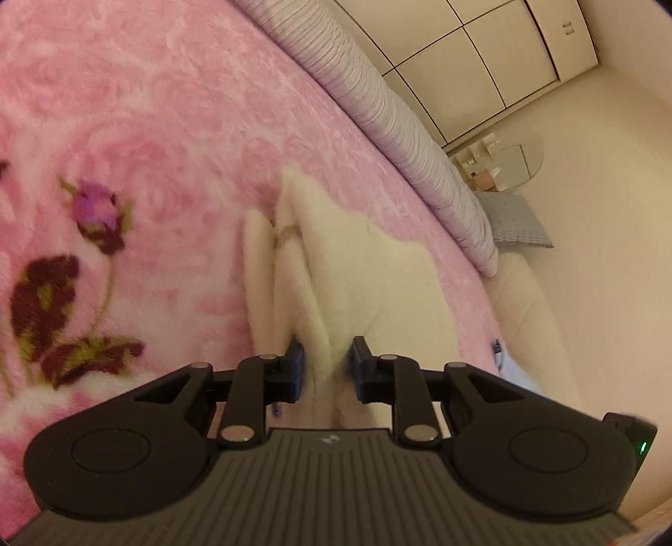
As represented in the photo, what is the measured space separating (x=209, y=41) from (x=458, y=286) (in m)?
0.877

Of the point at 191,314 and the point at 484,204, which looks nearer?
the point at 191,314

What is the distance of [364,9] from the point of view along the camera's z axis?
58.27 inches

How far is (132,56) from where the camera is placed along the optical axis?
0.198 meters

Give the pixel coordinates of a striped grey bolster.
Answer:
[404,126]

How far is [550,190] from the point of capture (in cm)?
156.4

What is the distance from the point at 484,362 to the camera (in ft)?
2.369

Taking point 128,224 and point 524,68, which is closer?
point 128,224

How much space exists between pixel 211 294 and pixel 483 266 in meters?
1.394

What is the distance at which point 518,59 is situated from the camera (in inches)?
66.30

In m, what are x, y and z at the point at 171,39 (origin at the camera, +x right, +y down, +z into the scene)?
(-0.195, -0.283, 0.269)

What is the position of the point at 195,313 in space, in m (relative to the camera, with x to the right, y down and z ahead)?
(-0.072, 0.023, 0.155)

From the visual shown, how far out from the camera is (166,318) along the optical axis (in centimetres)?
13.7

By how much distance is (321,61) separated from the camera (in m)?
0.663

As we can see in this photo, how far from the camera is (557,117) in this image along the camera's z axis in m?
1.717

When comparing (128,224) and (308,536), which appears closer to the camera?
(308,536)

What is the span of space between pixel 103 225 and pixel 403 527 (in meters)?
0.167

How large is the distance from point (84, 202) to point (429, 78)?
2.370m
